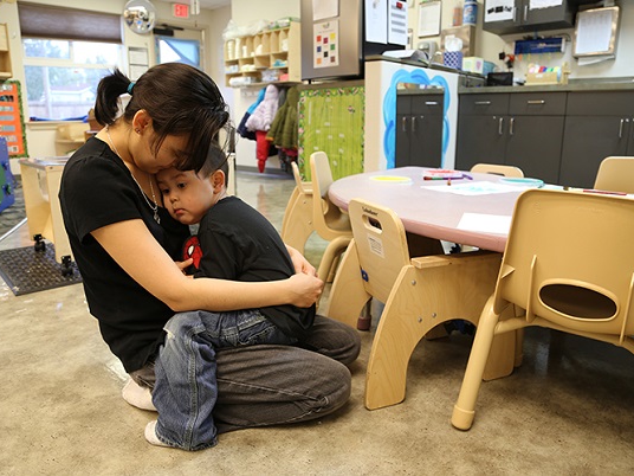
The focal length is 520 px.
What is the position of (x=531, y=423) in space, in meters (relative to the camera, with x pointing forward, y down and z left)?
(1.37, 0.49, -0.56)

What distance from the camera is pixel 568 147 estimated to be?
3980mm

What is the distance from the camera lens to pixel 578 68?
461 centimetres

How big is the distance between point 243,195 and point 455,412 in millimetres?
4295

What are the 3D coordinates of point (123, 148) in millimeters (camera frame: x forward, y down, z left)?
(1219, -211, 456)

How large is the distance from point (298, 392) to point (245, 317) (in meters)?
0.23

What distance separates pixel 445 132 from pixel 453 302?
3.24m

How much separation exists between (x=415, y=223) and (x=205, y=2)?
8.27m

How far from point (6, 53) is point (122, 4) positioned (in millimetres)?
2111

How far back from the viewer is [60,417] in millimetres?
1420

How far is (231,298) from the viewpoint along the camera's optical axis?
4.07 feet

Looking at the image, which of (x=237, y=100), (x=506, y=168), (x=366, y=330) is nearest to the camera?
(x=366, y=330)

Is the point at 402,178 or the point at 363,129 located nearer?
the point at 402,178

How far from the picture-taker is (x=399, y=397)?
4.81 feet

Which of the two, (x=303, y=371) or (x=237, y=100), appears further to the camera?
(x=237, y=100)

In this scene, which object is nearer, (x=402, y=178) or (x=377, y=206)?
(x=377, y=206)

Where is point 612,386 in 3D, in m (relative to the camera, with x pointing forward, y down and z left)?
(1.56, 0.44, -0.88)

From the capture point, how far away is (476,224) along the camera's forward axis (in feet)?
4.37

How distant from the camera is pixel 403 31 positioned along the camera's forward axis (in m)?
4.02

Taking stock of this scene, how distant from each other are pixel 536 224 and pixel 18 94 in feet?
24.0

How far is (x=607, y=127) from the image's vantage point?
148 inches

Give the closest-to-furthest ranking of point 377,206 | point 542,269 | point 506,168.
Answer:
point 542,269
point 377,206
point 506,168

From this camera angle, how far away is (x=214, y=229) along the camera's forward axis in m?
1.26
